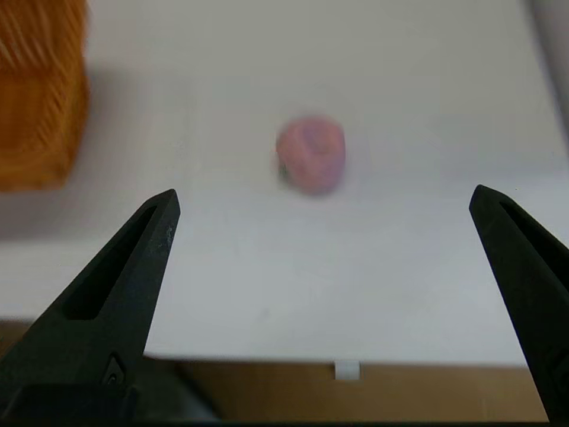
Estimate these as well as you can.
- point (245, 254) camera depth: 399 millimeters
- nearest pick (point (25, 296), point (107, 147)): Point (25, 296)
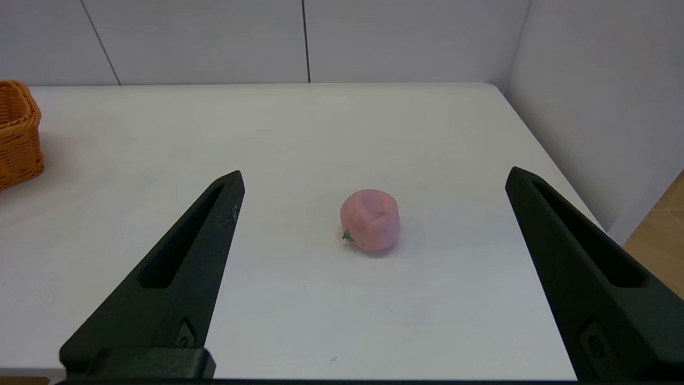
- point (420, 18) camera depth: 622 millimeters
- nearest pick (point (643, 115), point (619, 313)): Point (619, 313)
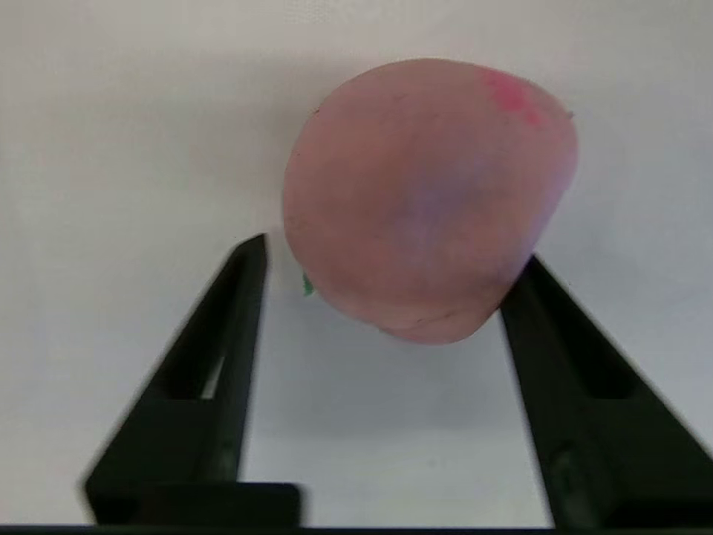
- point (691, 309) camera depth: 193 millimeters
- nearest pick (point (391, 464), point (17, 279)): Point (17, 279)
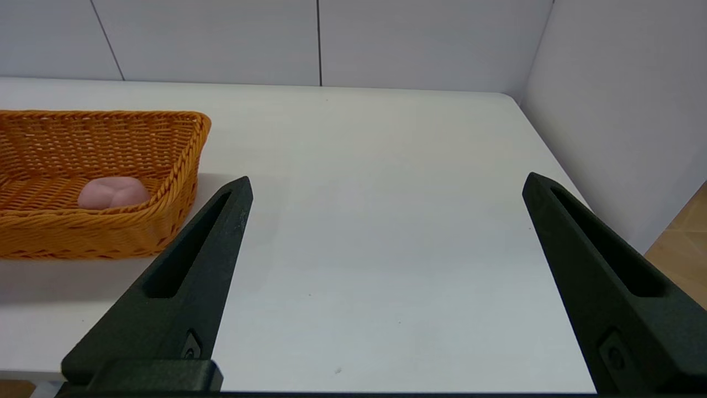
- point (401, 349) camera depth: 322 millimeters
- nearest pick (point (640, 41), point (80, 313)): Point (80, 313)
